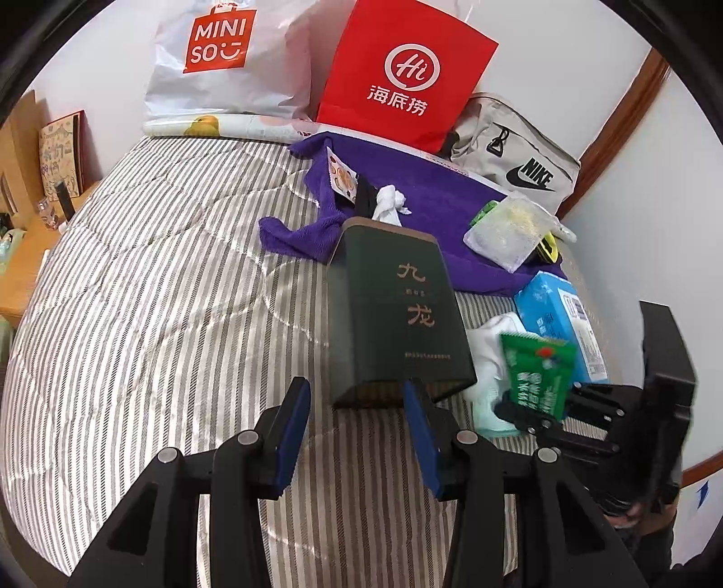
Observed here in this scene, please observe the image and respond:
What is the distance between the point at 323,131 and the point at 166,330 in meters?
0.31

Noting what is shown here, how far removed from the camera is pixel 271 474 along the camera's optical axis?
6.7 centimetres

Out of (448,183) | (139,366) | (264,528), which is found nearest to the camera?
(264,528)

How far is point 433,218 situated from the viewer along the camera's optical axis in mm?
331

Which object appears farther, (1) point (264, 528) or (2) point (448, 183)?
(2) point (448, 183)

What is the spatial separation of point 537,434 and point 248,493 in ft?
0.65

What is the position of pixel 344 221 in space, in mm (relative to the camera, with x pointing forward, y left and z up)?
(207, 10, 72)

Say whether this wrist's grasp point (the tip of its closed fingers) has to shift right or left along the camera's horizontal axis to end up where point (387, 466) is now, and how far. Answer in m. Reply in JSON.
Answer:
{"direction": "right", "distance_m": 0.021}

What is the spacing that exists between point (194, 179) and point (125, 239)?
0.11m

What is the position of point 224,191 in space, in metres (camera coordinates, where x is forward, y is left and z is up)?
(0.249, 0.140, 0.130)

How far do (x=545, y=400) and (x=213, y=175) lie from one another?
0.39 meters

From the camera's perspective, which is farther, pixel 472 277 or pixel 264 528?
pixel 472 277

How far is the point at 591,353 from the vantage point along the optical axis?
0.23 m

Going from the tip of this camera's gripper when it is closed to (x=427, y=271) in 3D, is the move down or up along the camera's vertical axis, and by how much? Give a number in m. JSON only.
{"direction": "up", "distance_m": 0.064}

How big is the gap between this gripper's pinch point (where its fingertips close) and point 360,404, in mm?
49

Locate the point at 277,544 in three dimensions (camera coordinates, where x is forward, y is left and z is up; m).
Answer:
(0.120, 0.048, -0.139)

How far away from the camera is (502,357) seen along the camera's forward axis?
0.19 m

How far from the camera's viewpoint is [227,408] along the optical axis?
0.16 m

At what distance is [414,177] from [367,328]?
0.998 ft

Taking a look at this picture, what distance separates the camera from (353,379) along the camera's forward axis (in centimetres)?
13.5

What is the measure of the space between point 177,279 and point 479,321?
285 millimetres

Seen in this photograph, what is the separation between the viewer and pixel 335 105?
0.34 m

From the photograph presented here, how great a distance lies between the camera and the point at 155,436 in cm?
12.8

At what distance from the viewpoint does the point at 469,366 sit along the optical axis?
0.506 ft

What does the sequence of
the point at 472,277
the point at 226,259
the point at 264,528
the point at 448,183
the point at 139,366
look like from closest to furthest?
1. the point at 264,528
2. the point at 139,366
3. the point at 226,259
4. the point at 472,277
5. the point at 448,183

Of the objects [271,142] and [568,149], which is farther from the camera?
[568,149]

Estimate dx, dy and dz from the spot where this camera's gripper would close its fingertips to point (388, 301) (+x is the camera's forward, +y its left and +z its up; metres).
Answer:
(0.027, -0.018, 0.042)
